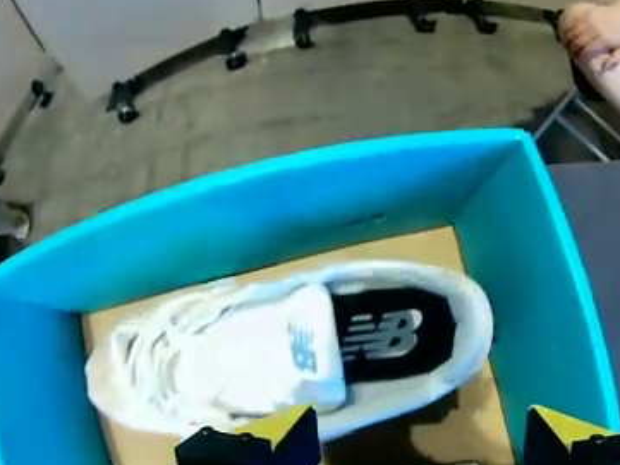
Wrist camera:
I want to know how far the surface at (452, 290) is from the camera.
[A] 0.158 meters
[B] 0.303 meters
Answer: A
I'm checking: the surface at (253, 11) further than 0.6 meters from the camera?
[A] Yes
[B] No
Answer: A
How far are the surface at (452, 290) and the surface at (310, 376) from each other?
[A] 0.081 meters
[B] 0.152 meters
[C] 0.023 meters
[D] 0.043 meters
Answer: A
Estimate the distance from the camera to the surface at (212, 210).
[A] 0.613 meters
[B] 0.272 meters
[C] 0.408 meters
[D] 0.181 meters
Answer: D
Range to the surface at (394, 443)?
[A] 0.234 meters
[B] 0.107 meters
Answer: A
